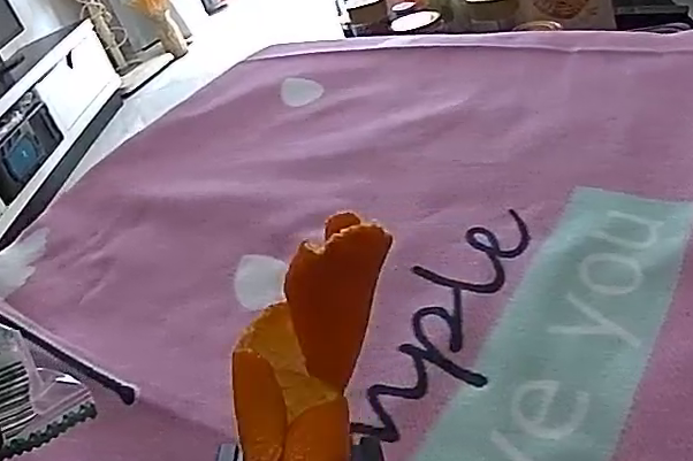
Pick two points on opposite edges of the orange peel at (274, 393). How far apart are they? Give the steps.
Physical size ≈ 2.2 cm
Opposite edges: (231, 387), (349, 405)
Apparent size = √((349 - 231)² + (405 - 387)²) = 119 px
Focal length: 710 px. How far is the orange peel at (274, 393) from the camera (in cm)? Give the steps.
Distance = focal length × physical size / apparent size = 710 × 2.2 / 119 = 13.1 cm
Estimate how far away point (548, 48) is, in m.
0.32
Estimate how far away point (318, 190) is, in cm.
29.1
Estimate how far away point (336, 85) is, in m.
0.37
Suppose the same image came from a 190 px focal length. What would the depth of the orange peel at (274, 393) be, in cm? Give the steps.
Distance = focal length × physical size / apparent size = 190 × 2.2 / 119 = 3.5 cm
